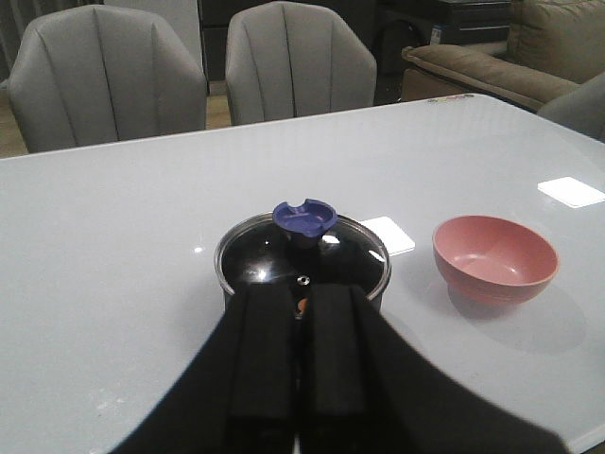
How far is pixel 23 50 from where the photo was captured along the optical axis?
118.2 cm

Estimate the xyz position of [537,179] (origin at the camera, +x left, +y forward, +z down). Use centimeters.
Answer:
(-40.9, 81.6, -4.7)

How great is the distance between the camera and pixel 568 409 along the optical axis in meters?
0.421

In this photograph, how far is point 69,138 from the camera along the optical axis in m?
1.282

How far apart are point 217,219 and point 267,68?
0.856m

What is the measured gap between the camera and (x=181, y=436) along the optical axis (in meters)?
0.062

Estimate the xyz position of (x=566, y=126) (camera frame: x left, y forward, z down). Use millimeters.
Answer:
(-580, 1030, -175)

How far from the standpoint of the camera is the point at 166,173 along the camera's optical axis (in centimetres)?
81.0

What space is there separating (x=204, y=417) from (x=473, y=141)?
97.7 centimetres

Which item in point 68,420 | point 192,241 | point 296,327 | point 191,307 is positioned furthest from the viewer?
point 192,241

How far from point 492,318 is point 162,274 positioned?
1.282 ft

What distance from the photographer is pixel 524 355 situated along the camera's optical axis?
0.475 metres

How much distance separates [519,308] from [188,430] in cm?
54.3

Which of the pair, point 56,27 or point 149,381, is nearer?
point 149,381

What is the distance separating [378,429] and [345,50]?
147.1cm

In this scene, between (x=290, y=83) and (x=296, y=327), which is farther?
(x=290, y=83)

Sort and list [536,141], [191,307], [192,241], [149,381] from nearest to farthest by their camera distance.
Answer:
[149,381]
[191,307]
[192,241]
[536,141]

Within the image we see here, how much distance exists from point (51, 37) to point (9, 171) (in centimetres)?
58.4

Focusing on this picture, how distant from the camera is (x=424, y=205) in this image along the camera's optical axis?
2.394 feet

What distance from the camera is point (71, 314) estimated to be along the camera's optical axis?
515 mm

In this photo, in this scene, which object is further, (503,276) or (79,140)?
(79,140)

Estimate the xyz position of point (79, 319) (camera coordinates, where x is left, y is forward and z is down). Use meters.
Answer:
(0.244, 0.510, 0.123)

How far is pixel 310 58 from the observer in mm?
1461
